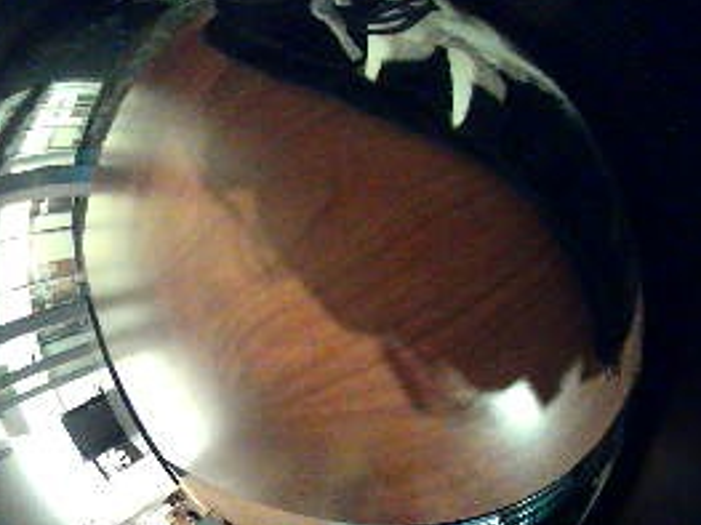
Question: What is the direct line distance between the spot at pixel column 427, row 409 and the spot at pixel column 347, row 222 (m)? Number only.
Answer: 0.074

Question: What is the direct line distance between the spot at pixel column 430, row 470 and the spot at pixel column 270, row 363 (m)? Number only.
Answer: 0.094

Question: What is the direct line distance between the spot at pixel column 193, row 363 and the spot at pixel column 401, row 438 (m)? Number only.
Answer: 0.136

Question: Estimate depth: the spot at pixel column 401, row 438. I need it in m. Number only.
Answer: 0.064

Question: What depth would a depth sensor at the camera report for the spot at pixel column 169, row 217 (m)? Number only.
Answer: 0.097

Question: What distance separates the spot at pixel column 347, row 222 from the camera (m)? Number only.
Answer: 0.071

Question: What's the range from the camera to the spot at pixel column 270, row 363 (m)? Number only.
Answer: 0.079

